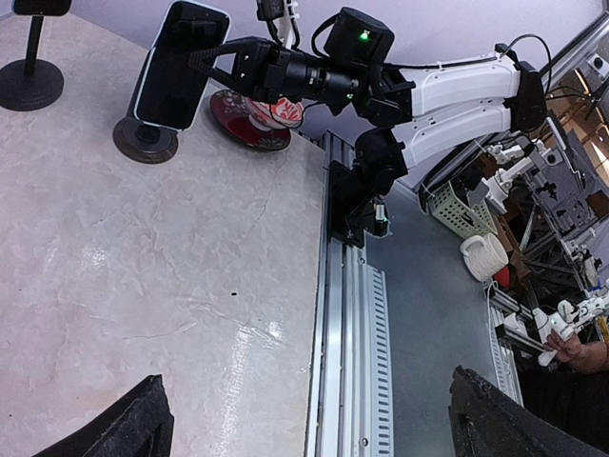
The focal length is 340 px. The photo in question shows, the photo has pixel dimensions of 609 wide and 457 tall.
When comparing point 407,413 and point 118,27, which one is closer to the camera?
point 407,413

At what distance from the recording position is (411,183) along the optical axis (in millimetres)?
815

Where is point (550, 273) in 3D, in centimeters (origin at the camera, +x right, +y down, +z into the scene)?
(255.5, 46.6, 284.5)

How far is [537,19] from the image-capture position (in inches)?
19.35

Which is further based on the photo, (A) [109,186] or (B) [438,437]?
(B) [438,437]

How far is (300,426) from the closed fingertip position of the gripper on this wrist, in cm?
26.5

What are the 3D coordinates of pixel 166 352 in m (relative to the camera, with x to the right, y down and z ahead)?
(-0.129, 0.115, 0.280)

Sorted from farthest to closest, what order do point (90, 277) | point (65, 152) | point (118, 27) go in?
point (118, 27) → point (65, 152) → point (90, 277)

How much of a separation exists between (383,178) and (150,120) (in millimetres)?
342

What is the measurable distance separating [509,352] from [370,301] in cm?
47.4

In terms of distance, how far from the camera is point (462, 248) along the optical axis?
2.490ft

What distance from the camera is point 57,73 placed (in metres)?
0.354

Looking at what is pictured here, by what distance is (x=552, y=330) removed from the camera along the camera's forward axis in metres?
0.785

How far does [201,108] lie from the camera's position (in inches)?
20.57

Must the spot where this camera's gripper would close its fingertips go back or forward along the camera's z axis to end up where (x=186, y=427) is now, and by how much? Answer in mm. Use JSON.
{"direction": "forward", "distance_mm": 155}

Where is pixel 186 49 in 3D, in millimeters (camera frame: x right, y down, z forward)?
(-128, -194, 314)

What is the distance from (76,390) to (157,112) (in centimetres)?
29.9

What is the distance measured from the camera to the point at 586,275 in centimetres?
235.2

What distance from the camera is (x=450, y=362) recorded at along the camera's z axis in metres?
0.513

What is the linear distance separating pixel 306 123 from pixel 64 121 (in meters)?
0.497

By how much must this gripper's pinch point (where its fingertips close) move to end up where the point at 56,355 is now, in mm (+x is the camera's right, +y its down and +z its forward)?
(-211, 56, 121)

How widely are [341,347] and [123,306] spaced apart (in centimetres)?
26.5

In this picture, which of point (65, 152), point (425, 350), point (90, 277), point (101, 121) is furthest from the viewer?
point (425, 350)

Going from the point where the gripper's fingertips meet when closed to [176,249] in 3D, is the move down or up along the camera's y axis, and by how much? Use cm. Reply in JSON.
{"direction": "up", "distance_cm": 2.8}

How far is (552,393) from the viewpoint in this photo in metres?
0.715

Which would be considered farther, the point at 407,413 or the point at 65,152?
the point at 407,413

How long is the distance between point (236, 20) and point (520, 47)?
59.7cm
